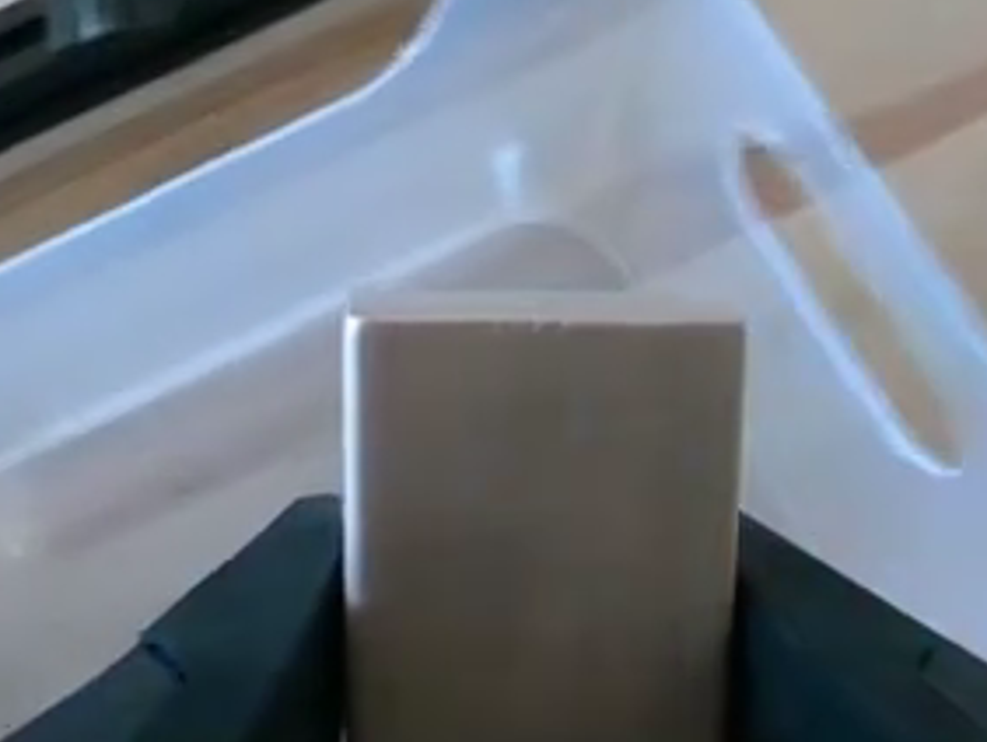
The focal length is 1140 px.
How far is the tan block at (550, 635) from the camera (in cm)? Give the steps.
Actual size ≈ 2.8 cm
Edge pixels: (348, 635), (729, 635)
Apparent size = 729 − 348 = 381 px
Distance = focal length × actual size ÷ apparent size = 1140 × 2.8 ÷ 381 = 8.4 cm
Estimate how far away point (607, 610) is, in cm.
8.3
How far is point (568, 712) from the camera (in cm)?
8.3
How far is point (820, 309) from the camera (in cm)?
22.7
